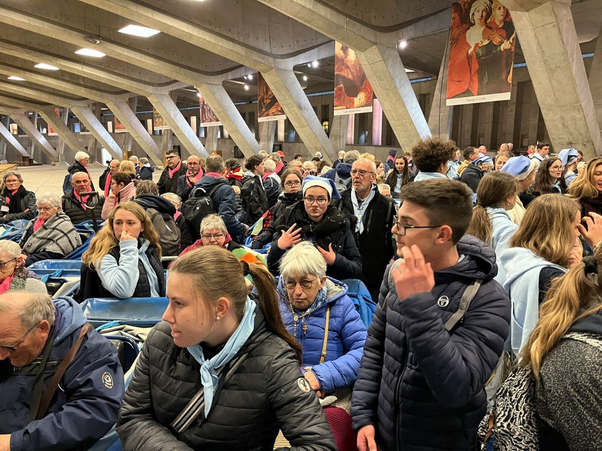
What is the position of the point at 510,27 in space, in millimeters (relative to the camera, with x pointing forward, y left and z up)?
(10117, -4910, 4654)

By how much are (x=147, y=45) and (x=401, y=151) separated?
43.0 ft

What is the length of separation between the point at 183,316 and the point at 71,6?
57.2 feet

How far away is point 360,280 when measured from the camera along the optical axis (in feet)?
13.2

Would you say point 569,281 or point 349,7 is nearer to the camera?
point 569,281

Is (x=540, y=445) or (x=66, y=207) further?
(x=66, y=207)

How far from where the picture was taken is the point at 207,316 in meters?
1.60

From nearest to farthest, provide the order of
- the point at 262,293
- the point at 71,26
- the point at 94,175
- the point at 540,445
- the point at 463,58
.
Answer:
the point at 540,445 → the point at 262,293 → the point at 463,58 → the point at 71,26 → the point at 94,175

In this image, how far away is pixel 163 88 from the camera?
79.8 ft

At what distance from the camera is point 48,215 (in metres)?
5.32

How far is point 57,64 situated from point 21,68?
5.02m

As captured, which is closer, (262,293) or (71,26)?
(262,293)

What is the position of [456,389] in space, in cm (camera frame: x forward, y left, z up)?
(147, -53, -56)

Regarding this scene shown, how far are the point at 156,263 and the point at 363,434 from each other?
2.51 m

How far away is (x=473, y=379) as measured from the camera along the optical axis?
149cm

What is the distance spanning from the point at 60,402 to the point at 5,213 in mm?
7216

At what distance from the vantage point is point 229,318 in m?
1.65

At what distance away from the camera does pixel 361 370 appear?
1.92 meters

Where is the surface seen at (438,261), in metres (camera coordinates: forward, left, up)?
(1.65, -0.53, -0.14)

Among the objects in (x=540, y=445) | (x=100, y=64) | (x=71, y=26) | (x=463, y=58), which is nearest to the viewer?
(x=540, y=445)

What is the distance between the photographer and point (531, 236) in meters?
2.59

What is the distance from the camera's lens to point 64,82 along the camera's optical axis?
25812mm

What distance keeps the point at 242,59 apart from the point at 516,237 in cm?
1543
